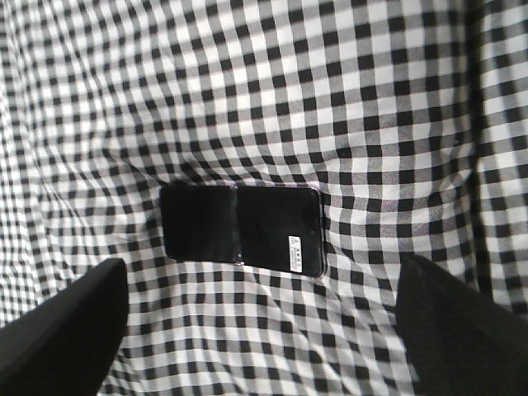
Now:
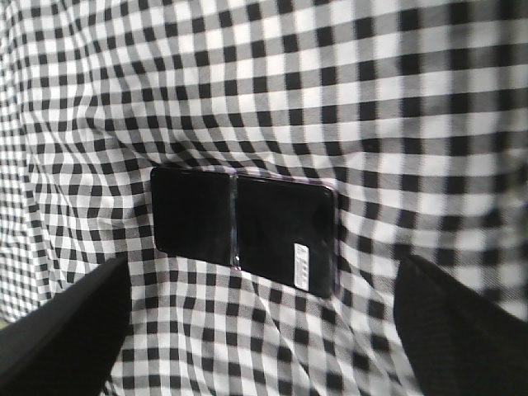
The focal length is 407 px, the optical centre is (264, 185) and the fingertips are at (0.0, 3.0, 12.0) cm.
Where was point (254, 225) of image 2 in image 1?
[253, 225]
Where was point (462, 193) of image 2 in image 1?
[412, 182]
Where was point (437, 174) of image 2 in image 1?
[393, 170]
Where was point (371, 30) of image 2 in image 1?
[339, 71]
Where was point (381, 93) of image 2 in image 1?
[349, 114]
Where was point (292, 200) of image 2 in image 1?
[284, 202]
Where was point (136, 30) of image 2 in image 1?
[149, 75]
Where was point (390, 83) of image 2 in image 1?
[355, 107]
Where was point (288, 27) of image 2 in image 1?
[276, 70]
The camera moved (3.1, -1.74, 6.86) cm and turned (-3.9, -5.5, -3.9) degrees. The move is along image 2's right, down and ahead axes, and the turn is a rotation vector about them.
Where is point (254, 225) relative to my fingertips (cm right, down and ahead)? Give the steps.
Same point in image 1: (253, 225)
Lens distortion: small
Corrected for the turn = (253, 225) rotated by (3.9, 5.5, 3.9) degrees = (290, 198)
Shift in x = 290 - 254 = 36 px
Pixels from centre = 290 - 264 = 26 px
Depth = (focal length * move right - pixels from centre * move ahead) / shift = (407 * 3.1 - 26 * 6.86) / 36 = (1261.7 - 178.36) / 36 = 1083.34 / 36 = 30.1 cm
Right of the camera = (x - centre x) * depth / focal length = (254 - 264) * 30.1 / 407 = -0.7 cm
Down from the camera = (y - centre y) * depth / focal length = (225 - 185) * 30.1 / 407 = 3.0 cm
From the fingertips = (right, down, depth) - fingertips = (-0.7, 3.0, 30.1) - (0.0, 3.0, 12.0) = (-0.7, 0.0, 18.1) cm
Would the fingertips close on that exact spot? no
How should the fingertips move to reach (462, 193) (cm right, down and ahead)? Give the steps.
Same point in image 1: (412, 182)
Lens distortion: small
Corrected for the turn = (412, 182) rotated by (3.9, 5.5, 3.9) degrees = (459, 165)
Shift in y = 165 - 193 = -28 px
Pixels from centre = 165 - 185 = -20 px
Depth = (focal length * move down - pixels from centre * move ahead) / shift = (407 * (-1.74) - (-20) * 6.86) / (-28) = (-708.18 - (-137.2)) / (-28) = -570.98 / (-28) = 20.4 cm
Right of the camera = (x - centre x) * depth / focal length = (462 - 264) * 20.4 / 407 = 9.9 cm
Down from the camera = (y - centre y) * depth / focal length = (193 - 185) * 20.4 / 407 = 0.4 cm
From the fingertips = (right, down, depth) - fingertips = (9.9, 0.4, 20.4) - (0.0, 3.0, 12.0) = (9.9, -2.6, 8.4) cm
Would the fingertips close on that exact spot? no
